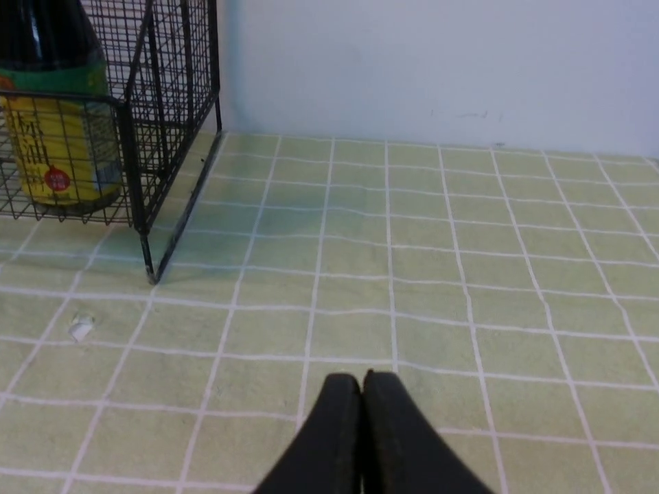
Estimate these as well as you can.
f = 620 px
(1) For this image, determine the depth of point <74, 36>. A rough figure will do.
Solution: 0.34 m
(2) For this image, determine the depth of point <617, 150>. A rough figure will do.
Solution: 0.60 m
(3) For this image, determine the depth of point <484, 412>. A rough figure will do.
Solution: 0.33 m
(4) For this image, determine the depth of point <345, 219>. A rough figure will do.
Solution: 0.48 m
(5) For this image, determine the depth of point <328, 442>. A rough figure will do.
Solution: 0.09 m
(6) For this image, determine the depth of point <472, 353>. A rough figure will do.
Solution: 0.36 m
